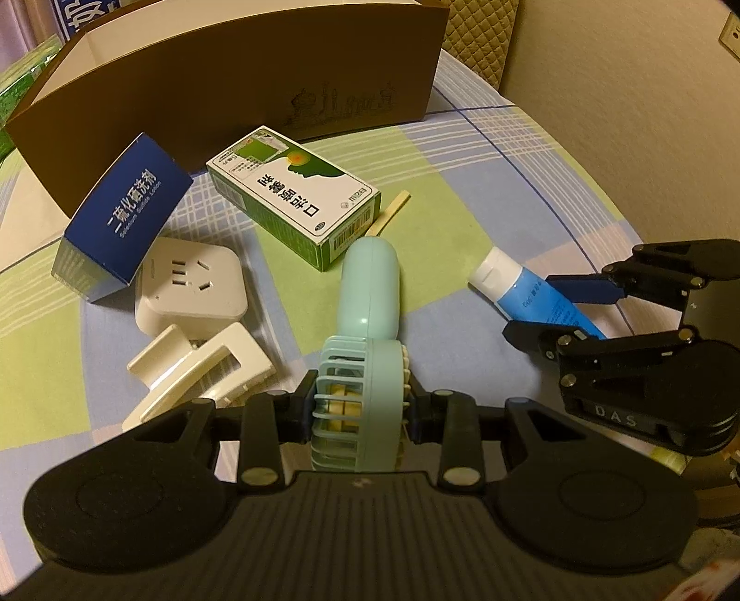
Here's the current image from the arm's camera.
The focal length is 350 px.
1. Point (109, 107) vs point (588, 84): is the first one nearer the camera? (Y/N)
Y
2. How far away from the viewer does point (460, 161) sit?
The depth is 10.4 inches.
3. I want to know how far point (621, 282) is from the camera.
That's 6.4 inches.
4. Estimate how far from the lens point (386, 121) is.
Depth: 10.7 inches.
